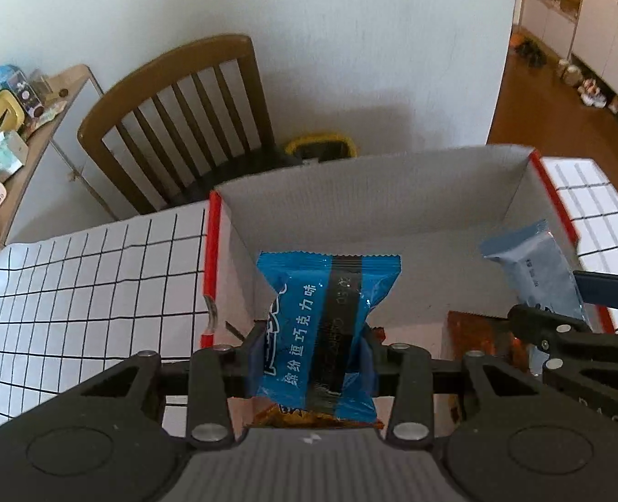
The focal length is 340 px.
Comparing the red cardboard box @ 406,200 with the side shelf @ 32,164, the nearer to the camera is the red cardboard box.
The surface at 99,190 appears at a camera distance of 30.2 inches.
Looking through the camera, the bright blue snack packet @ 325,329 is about 5.1 inches away.
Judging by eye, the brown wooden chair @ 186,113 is 30.1 inches from the camera.
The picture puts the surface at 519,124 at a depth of 57.6 inches.
